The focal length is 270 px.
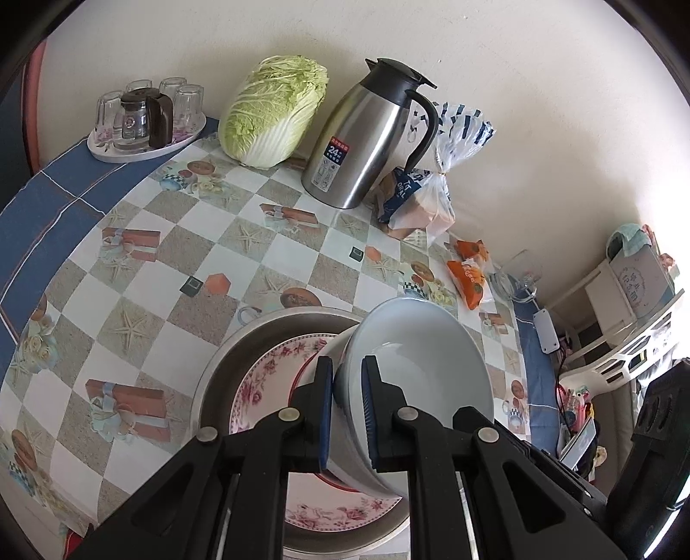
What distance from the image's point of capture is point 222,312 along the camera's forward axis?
26.8 cm

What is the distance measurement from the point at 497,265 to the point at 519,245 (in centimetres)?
8.6

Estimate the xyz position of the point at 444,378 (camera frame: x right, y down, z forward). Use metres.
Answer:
(0.069, 0.056, 0.166)

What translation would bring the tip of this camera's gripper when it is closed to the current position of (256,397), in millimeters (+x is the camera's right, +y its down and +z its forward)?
(-72, 50, 70)

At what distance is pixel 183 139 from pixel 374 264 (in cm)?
42.7

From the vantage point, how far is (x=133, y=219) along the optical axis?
26.4 cm

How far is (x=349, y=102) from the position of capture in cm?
32.6

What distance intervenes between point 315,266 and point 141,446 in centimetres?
30.5

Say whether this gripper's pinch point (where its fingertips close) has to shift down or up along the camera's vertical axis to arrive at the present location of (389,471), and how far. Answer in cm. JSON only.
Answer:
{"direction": "down", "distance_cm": 1.9}

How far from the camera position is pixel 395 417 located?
77 millimetres

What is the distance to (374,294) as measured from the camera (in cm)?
38.1

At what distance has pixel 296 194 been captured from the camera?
0.430 m

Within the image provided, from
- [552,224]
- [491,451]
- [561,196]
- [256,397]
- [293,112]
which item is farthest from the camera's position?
[552,224]

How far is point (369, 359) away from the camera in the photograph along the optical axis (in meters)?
0.115

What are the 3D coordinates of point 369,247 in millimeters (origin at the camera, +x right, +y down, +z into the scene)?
(43, -79, 428)

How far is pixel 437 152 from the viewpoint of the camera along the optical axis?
1.188ft

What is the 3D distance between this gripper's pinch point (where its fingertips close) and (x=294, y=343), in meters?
0.103

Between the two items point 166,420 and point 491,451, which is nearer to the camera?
point 491,451

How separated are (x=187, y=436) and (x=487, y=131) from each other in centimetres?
55.2

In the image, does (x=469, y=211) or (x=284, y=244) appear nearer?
(x=284, y=244)

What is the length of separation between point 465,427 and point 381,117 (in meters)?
0.402

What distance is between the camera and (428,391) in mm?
164

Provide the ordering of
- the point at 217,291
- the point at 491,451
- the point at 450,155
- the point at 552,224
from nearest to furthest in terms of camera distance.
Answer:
the point at 491,451
the point at 217,291
the point at 450,155
the point at 552,224

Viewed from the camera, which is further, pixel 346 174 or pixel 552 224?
pixel 552 224

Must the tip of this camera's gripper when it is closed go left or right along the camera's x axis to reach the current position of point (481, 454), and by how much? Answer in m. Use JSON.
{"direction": "right", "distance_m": 0.040}

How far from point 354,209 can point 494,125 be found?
0.347 meters

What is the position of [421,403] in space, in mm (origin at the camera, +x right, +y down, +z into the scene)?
(51, 71, 159)
